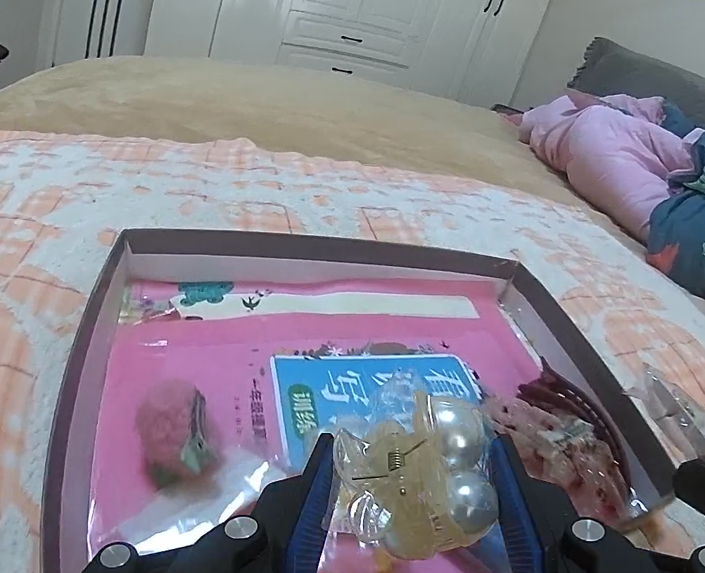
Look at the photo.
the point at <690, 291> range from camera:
21.9 in
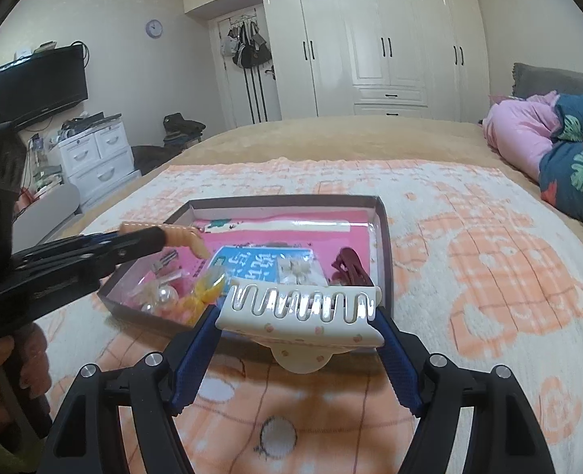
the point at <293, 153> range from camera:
27.1 in
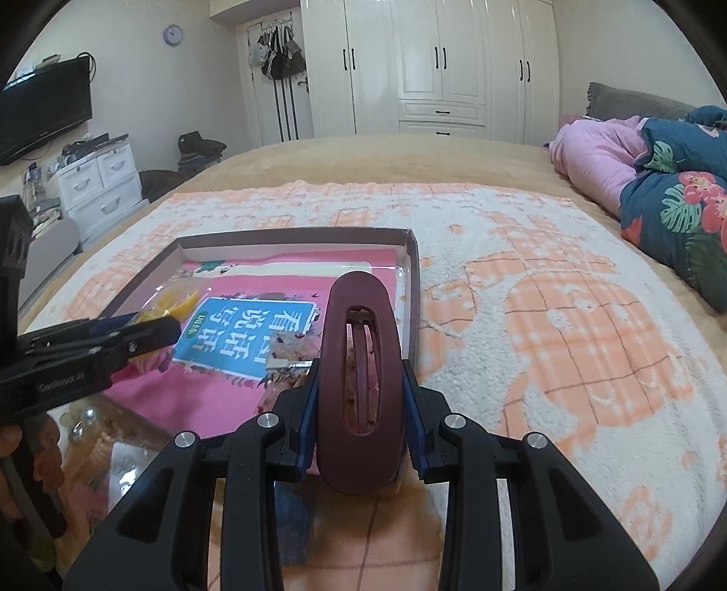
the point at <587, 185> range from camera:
18.7 in
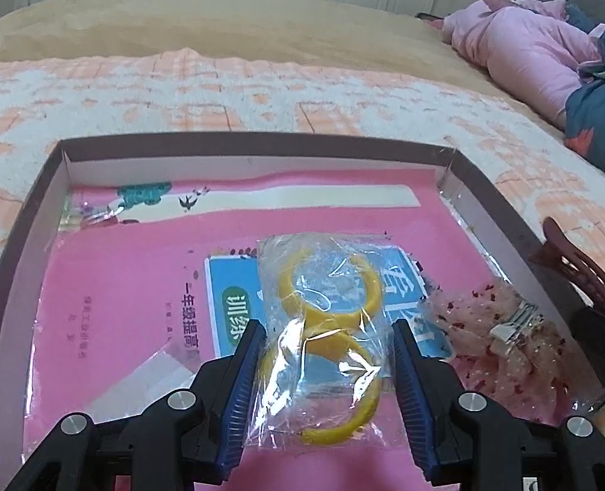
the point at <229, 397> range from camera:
3.1 in
